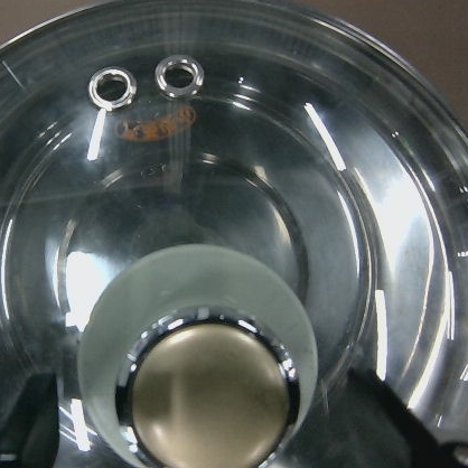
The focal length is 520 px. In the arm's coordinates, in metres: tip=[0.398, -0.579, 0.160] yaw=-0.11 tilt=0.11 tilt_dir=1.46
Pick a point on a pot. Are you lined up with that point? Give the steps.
Pot: at (176, 261)
Going straight down, the gripper lands at: (199, 390)
Error right in the picture ≈ -0.008 m
Error up in the picture ≈ 0.041 m
Picture right, in the arm's axes = (cos(yaw), sin(yaw)) = (cos(-0.11), sin(-0.11)) = (0.994, -0.110)
Picture up, in the arm's axes = (-sin(yaw), cos(yaw)) = (0.110, 0.994)
Move = error right * picture right + error up * picture up = -0.008 * (0.994, -0.110) + 0.041 * (0.110, 0.994) = (-0.003, 0.042) m
Goal = tip + move = (0.398, -0.579) + (-0.003, 0.042) = (0.395, -0.537) m
Length of the move = sqrt((-0.003)^2 + 0.042^2) = 0.042 m
Lined up (within 0.02 m)? 0.042 >= 0.02, so no
